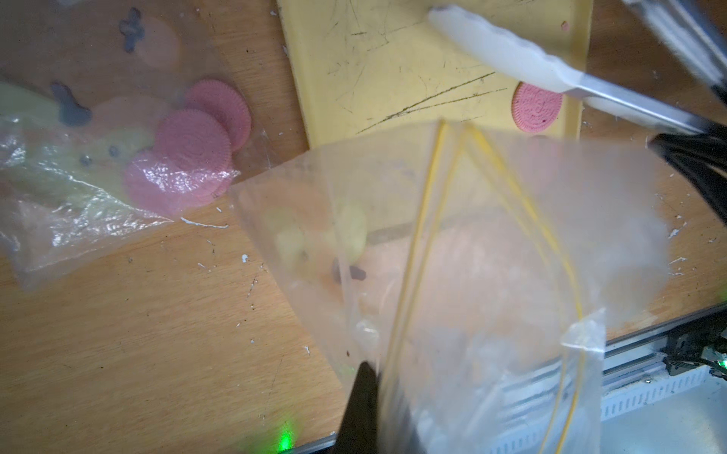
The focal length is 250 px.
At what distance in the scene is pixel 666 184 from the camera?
10.56 inches

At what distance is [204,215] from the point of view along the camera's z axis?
195mm

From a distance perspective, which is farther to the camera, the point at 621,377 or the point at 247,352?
the point at 621,377

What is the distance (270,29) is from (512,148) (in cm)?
20.5

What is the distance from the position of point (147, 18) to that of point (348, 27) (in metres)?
0.122

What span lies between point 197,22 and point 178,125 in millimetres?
60

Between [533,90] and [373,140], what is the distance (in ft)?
0.456

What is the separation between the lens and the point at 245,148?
0.606 feet

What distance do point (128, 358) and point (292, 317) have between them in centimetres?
13.9

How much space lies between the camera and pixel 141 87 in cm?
16.3

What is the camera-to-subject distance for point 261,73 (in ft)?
0.568

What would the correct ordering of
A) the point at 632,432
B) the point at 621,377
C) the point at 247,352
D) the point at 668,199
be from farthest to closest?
the point at 632,432 → the point at 621,377 → the point at 668,199 → the point at 247,352

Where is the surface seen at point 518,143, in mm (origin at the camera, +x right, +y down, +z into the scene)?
(128, -69, 220)

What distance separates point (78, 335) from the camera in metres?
0.203

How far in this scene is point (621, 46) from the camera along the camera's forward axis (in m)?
0.215

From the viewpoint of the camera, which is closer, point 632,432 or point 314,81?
point 314,81

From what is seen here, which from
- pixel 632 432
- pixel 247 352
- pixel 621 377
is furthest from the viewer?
pixel 632 432

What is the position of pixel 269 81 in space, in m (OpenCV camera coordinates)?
(-0.070, -0.096, 0.175)

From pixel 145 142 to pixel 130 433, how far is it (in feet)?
0.835

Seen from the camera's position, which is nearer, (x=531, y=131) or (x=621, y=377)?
(x=531, y=131)

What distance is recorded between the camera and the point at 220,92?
6.76 inches

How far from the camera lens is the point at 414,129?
20.1 cm

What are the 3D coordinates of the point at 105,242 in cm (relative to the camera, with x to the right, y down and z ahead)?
(-18.6, 0.9, 17.9)
